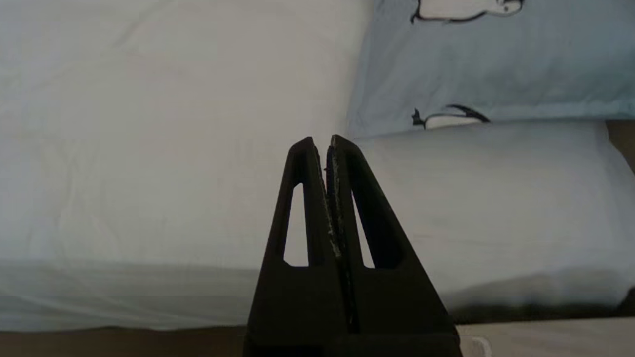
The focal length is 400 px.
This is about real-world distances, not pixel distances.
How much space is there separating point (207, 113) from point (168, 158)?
8.0 centimetres

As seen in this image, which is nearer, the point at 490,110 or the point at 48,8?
the point at 490,110

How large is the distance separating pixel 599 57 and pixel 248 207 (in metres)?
0.398

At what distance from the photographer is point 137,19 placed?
60.0cm

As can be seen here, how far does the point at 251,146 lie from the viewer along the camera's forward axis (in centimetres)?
48.4

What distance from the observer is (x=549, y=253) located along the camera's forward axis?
1.463 ft

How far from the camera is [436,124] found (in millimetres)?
440

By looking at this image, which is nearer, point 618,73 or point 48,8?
point 618,73

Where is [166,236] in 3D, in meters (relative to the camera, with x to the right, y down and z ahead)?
(-0.171, 0.065, 0.437)

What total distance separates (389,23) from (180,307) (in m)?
0.432

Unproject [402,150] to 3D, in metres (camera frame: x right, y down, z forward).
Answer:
(0.102, -0.034, 0.486)

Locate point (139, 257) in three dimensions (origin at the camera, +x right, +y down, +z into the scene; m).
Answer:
(-0.201, 0.089, 0.435)

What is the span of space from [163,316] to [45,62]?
1.327ft

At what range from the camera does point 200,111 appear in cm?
51.0

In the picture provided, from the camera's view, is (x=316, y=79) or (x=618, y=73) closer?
(x=618, y=73)

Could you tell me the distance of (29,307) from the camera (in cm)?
48.4

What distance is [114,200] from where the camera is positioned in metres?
0.450

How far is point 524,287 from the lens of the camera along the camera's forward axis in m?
0.455

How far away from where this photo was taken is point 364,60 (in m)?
0.482

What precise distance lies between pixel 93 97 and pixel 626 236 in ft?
2.208

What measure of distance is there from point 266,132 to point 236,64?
0.131 m
